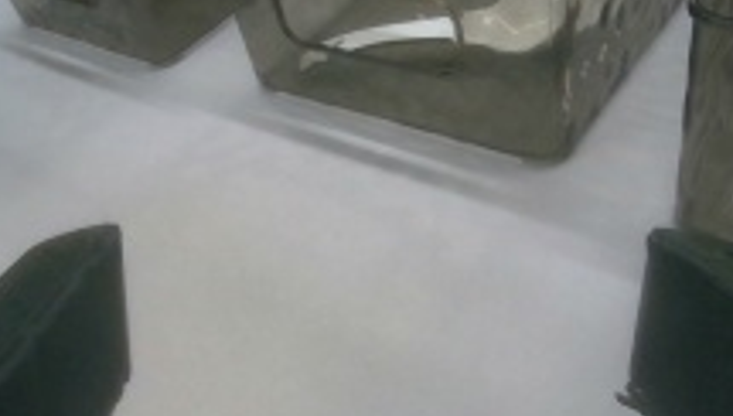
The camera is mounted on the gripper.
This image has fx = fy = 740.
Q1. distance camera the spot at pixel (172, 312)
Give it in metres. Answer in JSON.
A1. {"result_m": 0.251}

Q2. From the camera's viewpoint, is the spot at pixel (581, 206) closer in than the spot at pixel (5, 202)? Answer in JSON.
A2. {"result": true}

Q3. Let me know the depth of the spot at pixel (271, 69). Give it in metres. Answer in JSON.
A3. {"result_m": 0.327}

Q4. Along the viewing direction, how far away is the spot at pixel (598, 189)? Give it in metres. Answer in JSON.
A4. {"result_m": 0.257}

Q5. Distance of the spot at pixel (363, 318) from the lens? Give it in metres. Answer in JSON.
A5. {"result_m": 0.234}

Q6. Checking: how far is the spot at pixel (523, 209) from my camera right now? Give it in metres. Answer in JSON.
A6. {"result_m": 0.256}

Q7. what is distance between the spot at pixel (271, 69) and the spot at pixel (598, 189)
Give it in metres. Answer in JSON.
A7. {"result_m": 0.150}

